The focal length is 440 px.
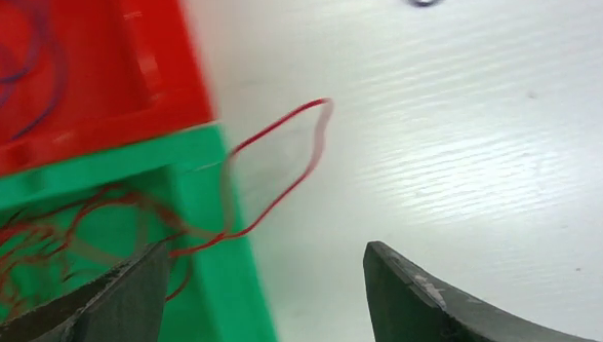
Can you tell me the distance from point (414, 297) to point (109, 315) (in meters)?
0.066

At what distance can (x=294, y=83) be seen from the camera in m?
0.211

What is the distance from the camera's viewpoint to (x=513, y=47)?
0.677ft

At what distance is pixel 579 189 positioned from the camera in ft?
0.709

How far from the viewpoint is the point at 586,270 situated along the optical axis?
222mm

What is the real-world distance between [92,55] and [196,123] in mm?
75

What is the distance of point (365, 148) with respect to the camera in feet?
0.705

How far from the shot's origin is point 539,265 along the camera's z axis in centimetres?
22.2

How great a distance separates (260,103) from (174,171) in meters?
0.060

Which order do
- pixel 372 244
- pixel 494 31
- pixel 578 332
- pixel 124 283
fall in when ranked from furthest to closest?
pixel 578 332 > pixel 494 31 > pixel 372 244 > pixel 124 283

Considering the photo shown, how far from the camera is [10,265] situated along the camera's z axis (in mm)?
220

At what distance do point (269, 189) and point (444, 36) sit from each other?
0.350ft

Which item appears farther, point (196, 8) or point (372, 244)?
point (196, 8)

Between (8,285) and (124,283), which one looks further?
(8,285)

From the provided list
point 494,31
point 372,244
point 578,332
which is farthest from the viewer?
point 578,332

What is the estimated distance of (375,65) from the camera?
0.209 metres

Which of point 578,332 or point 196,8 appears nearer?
point 196,8

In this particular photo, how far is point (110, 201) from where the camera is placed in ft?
0.704

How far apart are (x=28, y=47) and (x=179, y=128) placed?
10.1cm

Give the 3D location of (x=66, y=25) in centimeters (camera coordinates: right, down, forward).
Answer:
(-11.2, -6.9, 20.6)

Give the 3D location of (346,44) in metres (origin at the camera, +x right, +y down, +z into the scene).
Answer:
(0.020, -0.057, 0.208)

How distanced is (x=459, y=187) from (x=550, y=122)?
0.160 feet

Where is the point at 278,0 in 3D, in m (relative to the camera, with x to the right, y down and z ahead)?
(-0.011, -0.077, 0.205)
